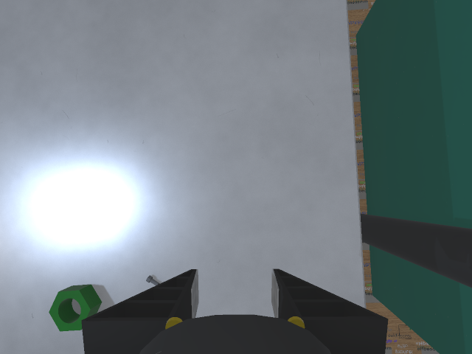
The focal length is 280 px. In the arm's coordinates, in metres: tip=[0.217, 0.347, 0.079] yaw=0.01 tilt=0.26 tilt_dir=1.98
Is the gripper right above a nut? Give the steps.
Nut: pixel (66, 310)
Where the gripper would land: (249, 241)
Gap right in the picture ≈ -0.191 m
Gap up in the picture ≈ -0.071 m
Picture right, in the arm's axes = (cos(yaw), sin(yaw)) = (cos(0.01), sin(0.01)) = (1.000, 0.010)
Picture up, in the arm's axes = (-sin(yaw), cos(yaw)) = (-0.010, 1.000)
Move = gap right × picture right + gap up × picture up = -0.191 × (1.000, 0.010) + (-0.071) × (-0.010, 1.000) = (-0.190, -0.073) m
Goal = tip + move = (0.217, 0.347) + (-0.190, -0.073) = (0.027, 0.274) m
Length of the move = √((-0.190)² + (-0.073)²) = 0.204 m
Lined up (within 0.02 m)? 0.204 ≥ 0.02, so no
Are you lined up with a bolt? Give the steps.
Bolt: pixel (152, 280)
Where the gripper would land: (249, 241)
Gap right in the picture ≈ -0.100 m
Gap up in the picture ≈ -0.040 m
Picture right, in the arm's axes = (cos(yaw), sin(yaw)) = (cos(0.01), sin(0.01)) = (1.000, 0.010)
Picture up, in the arm's axes = (-sin(yaw), cos(yaw)) = (-0.010, 1.000)
Move = gap right × picture right + gap up × picture up = -0.100 × (1.000, 0.010) + (-0.040) × (-0.010, 1.000) = (-0.100, -0.041) m
Goal = tip + move = (0.217, 0.347) + (-0.100, -0.041) = (0.117, 0.306) m
Length of the move = √((-0.100)² + (-0.041)²) = 0.108 m
Lined up (within 0.02 m)? 0.108 ≥ 0.02, so no
